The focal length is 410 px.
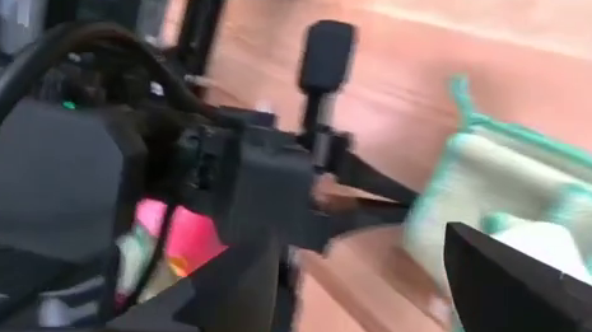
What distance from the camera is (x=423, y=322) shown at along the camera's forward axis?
0.27 meters

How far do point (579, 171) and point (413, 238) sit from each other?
0.10 meters

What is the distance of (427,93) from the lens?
0.929 feet

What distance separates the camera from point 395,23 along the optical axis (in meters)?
0.31

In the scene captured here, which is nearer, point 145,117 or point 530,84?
point 145,117

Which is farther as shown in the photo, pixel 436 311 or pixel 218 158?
pixel 436 311

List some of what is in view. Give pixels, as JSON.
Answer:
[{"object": "towel", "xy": [574, 233]}]

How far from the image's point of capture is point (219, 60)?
526 millimetres

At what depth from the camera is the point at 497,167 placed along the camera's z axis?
225 mm

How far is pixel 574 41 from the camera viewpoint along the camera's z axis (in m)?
0.21

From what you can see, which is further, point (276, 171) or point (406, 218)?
point (406, 218)

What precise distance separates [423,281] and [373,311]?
0.168 ft

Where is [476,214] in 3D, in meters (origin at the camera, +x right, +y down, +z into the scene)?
(0.106, 0.028, 0.234)

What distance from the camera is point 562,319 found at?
5.7 cm

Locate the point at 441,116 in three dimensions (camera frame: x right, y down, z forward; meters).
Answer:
(0.098, -0.034, 0.272)

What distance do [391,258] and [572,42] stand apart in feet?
0.58

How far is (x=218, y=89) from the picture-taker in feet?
1.71

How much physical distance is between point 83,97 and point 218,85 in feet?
1.18
